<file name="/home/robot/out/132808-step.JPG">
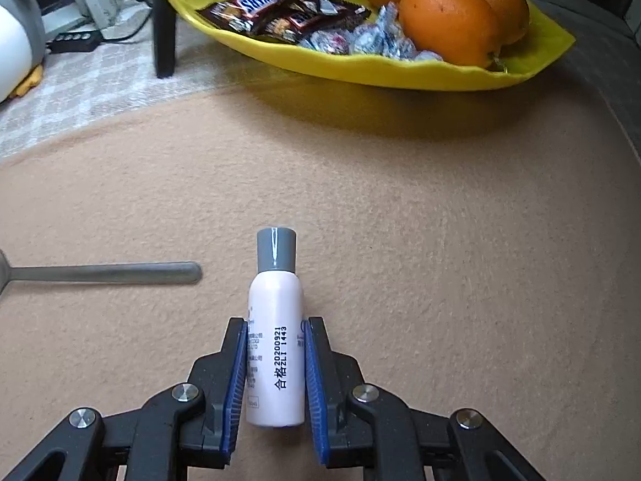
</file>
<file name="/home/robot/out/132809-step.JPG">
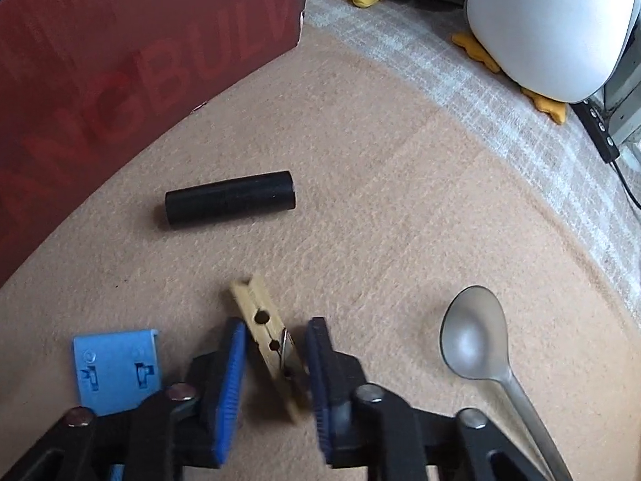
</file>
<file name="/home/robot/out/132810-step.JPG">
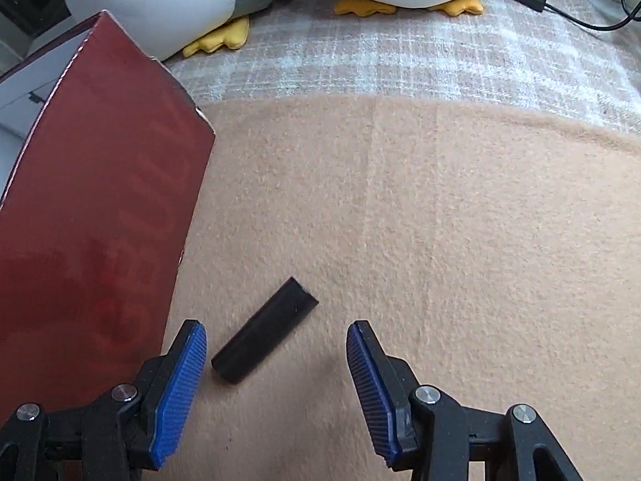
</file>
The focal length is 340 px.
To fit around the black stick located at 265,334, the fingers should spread 1.7 cm.
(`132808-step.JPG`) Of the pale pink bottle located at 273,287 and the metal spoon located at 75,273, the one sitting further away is the metal spoon.
